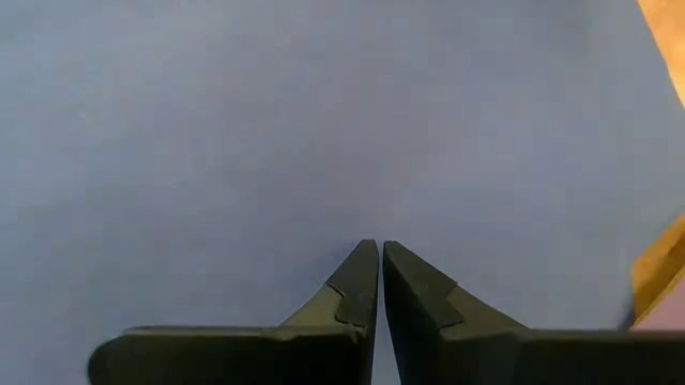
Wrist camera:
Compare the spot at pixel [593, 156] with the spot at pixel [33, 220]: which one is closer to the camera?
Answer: spot at pixel [33, 220]
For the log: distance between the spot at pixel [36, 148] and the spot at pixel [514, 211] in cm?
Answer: 14.7
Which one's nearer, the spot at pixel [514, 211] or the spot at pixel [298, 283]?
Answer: spot at pixel [298, 283]
